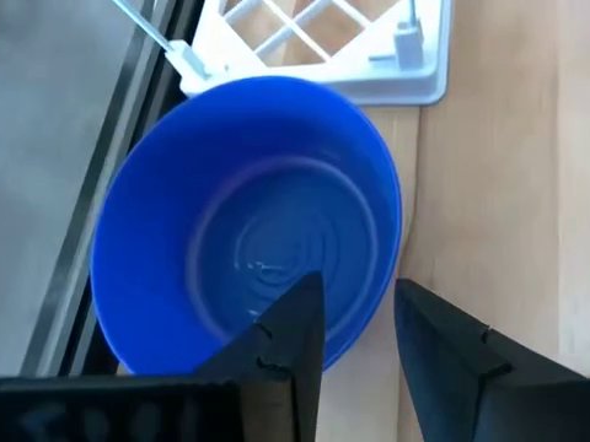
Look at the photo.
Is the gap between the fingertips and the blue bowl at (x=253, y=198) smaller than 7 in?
Yes.

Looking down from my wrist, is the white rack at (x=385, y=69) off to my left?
No.

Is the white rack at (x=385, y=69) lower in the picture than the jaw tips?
No.

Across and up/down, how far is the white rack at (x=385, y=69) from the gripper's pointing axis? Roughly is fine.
The gripper should go 2 cm to the right and 6 cm up.

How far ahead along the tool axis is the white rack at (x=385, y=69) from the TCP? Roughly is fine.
Estimated 9 cm.

